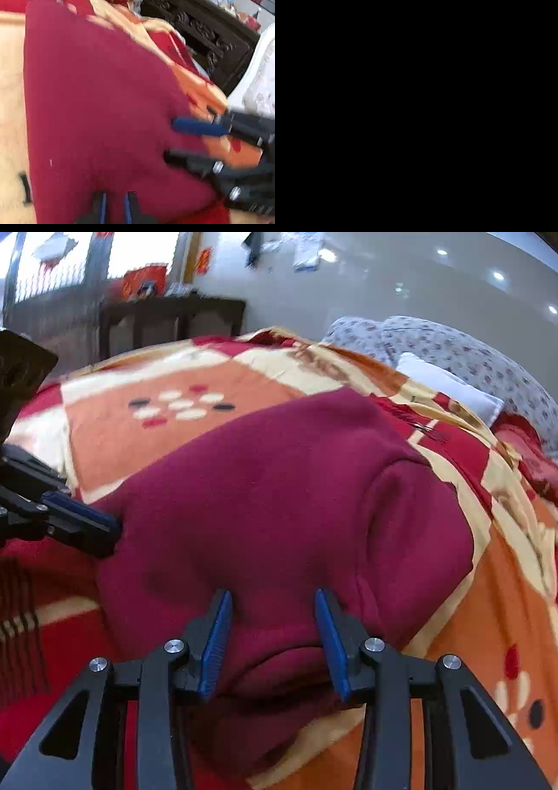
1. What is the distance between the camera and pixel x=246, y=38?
approximately 0.914 metres
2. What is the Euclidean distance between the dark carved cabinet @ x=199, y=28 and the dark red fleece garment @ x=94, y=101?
approximately 1.124 metres
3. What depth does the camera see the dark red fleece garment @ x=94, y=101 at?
approximately 0.158 metres
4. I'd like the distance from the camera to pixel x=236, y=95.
approximately 0.759 metres
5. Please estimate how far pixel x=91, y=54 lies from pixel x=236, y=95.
approximately 0.708 metres
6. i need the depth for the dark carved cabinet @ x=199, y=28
approximately 1.108 metres
